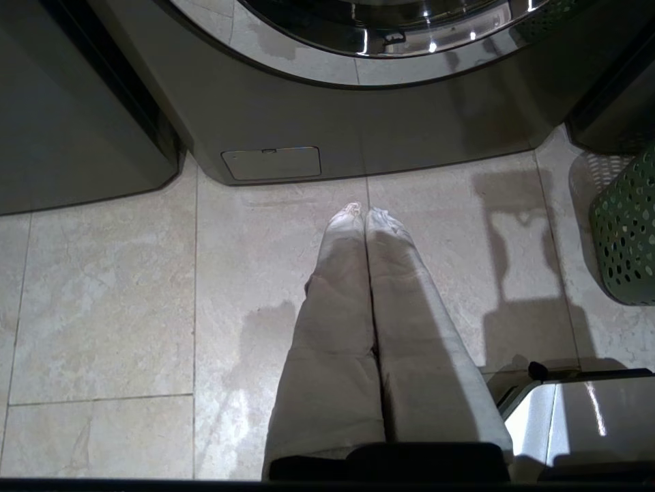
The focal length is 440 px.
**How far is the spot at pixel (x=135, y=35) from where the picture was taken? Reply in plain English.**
Estimated at 47.8 centimeters.

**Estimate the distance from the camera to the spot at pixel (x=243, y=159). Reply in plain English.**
75.5 centimeters or so.

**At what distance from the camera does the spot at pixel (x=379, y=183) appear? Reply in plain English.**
86.3 centimeters or so.

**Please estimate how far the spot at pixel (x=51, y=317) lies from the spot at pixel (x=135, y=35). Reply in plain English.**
I'd say 58.0 centimeters.

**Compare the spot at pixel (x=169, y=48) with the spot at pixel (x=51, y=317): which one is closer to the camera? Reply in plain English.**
Should be the spot at pixel (x=169, y=48).

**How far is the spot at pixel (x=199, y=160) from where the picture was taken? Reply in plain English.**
It's roughly 78.0 centimeters from the lens.

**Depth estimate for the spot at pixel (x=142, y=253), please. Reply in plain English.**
84.4 centimeters from the camera.

